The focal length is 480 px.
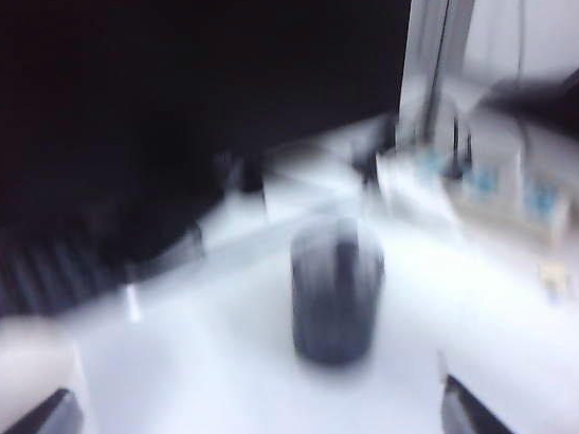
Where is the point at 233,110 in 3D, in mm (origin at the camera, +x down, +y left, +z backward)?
(-111, 59, -502)

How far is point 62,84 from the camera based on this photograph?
0.397 metres

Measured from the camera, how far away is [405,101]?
2.723 feet

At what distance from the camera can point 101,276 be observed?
0.474m

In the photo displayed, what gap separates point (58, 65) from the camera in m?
0.388

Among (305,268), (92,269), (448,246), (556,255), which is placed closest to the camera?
(305,268)

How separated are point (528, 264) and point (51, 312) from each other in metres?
0.560

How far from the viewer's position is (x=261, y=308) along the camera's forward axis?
18.90 inches

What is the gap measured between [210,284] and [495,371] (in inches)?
11.23

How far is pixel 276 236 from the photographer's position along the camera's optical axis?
22.49 inches

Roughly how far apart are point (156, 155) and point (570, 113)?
0.357 meters

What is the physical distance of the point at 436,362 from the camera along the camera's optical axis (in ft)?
1.401

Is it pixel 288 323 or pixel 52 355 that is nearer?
pixel 52 355

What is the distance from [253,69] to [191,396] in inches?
12.35

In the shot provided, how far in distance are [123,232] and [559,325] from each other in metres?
0.452

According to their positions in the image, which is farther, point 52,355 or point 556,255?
point 556,255

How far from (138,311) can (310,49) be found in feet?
1.067

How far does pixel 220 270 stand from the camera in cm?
52.6

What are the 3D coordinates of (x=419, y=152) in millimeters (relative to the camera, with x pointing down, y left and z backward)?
(-107, -218, -797)

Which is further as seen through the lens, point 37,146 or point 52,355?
point 37,146

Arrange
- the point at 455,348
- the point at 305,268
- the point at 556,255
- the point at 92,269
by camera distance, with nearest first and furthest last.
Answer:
the point at 305,268 < the point at 455,348 < the point at 92,269 < the point at 556,255

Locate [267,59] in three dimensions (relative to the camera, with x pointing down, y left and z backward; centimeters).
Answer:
(-16.2, 2.3, -49.3)

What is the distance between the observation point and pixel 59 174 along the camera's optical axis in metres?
0.432
